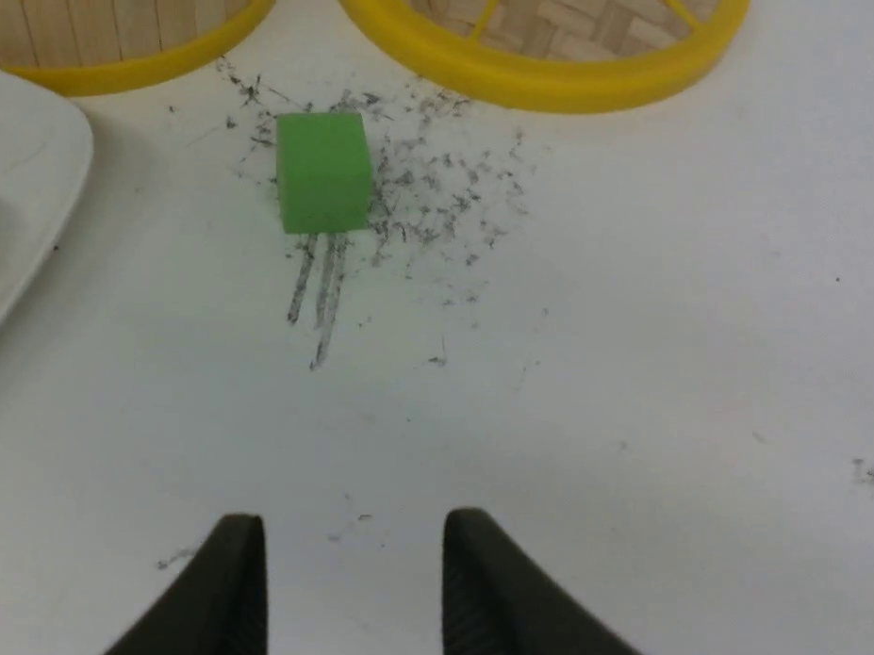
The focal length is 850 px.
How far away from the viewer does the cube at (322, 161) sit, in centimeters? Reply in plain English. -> The cube at (322, 161) sits about 33.3 centimetres away.
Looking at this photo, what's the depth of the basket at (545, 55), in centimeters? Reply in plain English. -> It's roughly 39.5 centimetres from the lens.
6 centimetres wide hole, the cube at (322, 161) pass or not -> Yes.
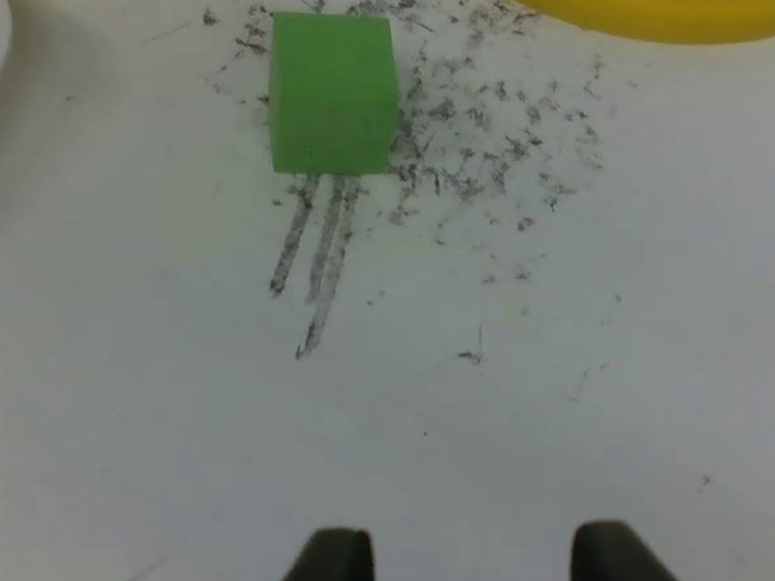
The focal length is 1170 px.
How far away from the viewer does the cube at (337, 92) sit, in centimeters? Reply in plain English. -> The cube at (337, 92) sits about 33.2 centimetres away.
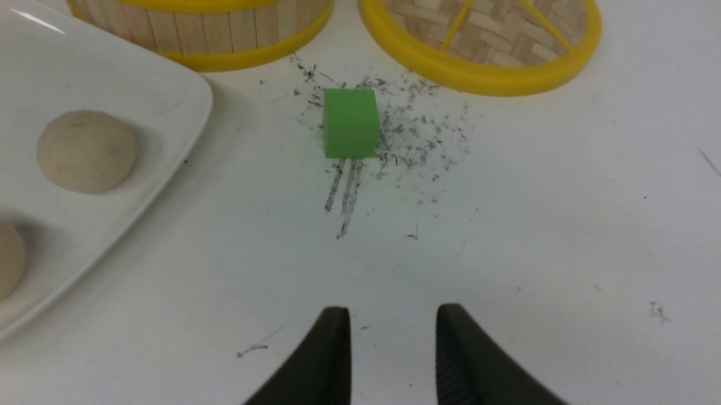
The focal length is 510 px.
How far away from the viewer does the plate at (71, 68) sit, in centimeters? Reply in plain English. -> The plate at (71, 68) sits about 36.4 centimetres away.
